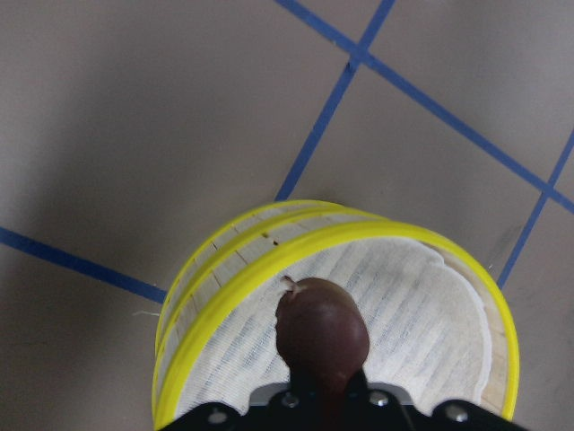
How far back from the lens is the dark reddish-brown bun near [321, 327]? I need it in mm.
Around 127 millimeters.
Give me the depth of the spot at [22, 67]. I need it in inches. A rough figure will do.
Around 10 inches.
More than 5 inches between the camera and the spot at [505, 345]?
Yes.
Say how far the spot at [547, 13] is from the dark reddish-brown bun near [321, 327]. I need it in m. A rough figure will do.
Around 0.41 meters.
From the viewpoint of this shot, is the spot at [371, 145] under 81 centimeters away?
Yes.
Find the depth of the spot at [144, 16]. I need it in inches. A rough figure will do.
Around 11 inches.
